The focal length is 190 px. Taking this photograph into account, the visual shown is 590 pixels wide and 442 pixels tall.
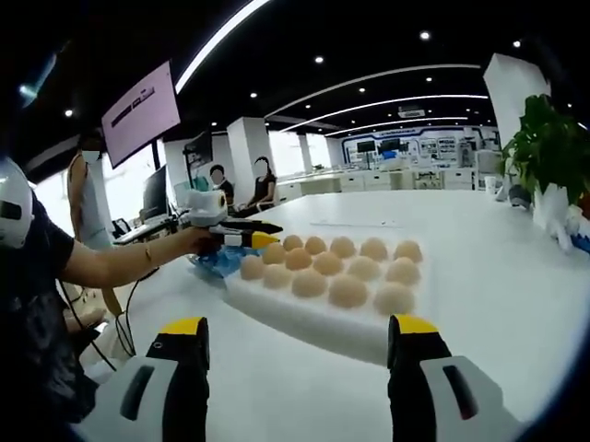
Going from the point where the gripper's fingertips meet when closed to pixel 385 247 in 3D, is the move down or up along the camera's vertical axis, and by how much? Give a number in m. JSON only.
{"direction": "up", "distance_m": 0.026}

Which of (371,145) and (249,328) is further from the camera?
(371,145)

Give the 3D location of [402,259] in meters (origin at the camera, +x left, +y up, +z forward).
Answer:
(-0.125, -0.037, 0.208)

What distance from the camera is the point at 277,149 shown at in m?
5.321

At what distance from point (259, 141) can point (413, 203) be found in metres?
4.517

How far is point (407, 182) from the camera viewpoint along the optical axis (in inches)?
107.07

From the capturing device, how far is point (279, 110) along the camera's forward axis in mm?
4278

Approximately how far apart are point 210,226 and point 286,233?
0.915ft

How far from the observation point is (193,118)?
3.438 metres

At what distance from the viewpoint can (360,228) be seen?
51.0 centimetres

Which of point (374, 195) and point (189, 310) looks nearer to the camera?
point (189, 310)

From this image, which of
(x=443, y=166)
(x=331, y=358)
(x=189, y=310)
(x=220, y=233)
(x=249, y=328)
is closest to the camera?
(x=331, y=358)

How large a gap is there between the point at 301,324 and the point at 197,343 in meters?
0.150

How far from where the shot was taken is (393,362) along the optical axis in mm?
68

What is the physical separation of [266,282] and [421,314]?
19.6 cm

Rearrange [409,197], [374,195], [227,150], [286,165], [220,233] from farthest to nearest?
[286,165] > [227,150] > [374,195] > [409,197] > [220,233]

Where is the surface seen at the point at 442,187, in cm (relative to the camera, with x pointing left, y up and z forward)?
(-204.3, 57.5, 215.1)

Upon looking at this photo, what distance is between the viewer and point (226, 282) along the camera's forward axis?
29.3cm

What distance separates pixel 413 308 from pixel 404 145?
6211 millimetres

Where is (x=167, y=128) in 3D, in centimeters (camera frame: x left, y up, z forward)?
(57.9, 44.2, 63.5)

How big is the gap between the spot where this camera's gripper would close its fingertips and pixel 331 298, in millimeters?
81

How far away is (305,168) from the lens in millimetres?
5599

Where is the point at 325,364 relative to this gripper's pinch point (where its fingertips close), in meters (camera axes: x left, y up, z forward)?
(-0.016, -0.079, 0.029)

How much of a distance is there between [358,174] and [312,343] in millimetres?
2868

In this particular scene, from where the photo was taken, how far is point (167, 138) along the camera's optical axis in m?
3.754

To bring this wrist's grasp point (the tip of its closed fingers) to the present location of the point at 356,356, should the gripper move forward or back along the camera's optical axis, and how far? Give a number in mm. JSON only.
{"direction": "forward", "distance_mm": 28}

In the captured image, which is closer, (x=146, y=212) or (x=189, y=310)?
(x=189, y=310)
